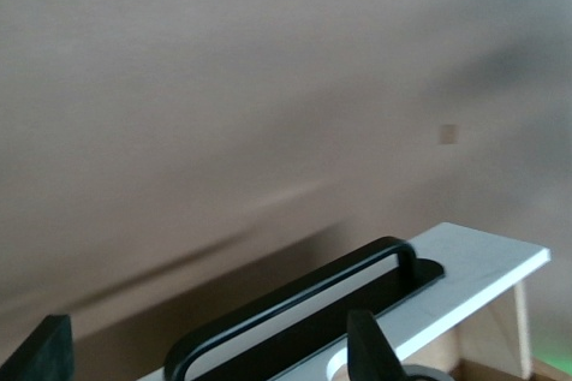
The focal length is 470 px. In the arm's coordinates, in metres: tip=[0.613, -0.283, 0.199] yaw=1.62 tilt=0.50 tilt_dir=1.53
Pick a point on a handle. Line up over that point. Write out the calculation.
Handle: pixel (198, 341)
Where the gripper would land: (94, 201)
Error right in the picture ≈ 0.018 m
Error up in the picture ≈ -0.043 m
Picture right, in the arm's axes = (cos(yaw), sin(yaw)) = (cos(1.62), sin(1.62)) = (-0.049, 0.999)
Picture up, in the arm's axes = (-sin(yaw), cos(yaw)) = (-0.999, -0.049)
Move = error right × picture right + error up × picture up = 0.018 × (-0.049, 0.999) + (-0.043) × (-0.999, -0.049) = (0.042, 0.020) m
Goal = tip + move = (0.613, -0.283) + (0.042, 0.020) = (0.655, -0.263) m
Length of the move = √(0.042² + 0.020²) = 0.047 m
Lined up already (within 0.02 m)? 0.047 ≥ 0.02, so no
